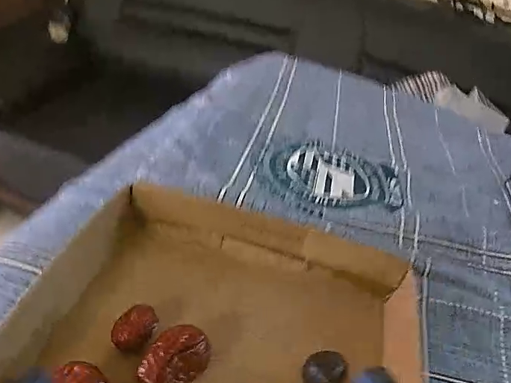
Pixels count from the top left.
The depth at the blue plaid cloth @ (x=287, y=136) is 483 mm.
The width across the wrinkled red date @ (x=175, y=359) works out to 41 mm.
A straight line from the wrinkled red date @ (x=175, y=359) to the blue plaid cloth @ (x=287, y=136) would be 330 mm long.
The distance from the camera to the wrinkled red date @ (x=175, y=359) is 224 mm.
